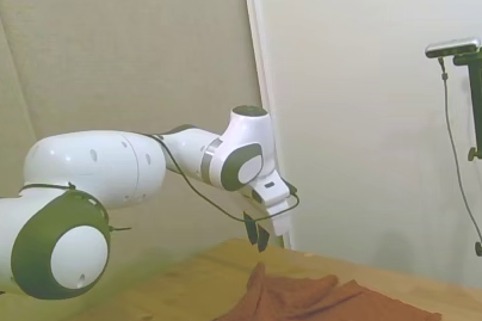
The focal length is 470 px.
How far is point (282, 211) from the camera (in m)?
0.95
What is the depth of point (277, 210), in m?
0.94
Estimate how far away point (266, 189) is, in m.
0.94
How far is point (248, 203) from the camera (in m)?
1.01
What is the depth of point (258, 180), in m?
0.94
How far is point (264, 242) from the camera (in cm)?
107.0
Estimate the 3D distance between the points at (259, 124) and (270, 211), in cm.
17.6
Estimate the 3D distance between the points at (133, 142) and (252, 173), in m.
0.28
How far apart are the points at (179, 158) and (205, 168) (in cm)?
6.3
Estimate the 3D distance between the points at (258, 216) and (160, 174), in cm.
35.6
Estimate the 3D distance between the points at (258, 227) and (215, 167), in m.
0.24
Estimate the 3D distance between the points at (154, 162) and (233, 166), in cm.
19.7
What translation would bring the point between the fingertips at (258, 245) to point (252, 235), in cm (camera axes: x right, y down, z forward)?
-1.2, -2.4, -1.5
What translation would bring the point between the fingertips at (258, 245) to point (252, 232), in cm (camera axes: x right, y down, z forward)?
-1.2, -3.3, -2.0
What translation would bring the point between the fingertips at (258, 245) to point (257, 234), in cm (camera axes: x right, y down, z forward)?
0.1, -2.9, -4.2
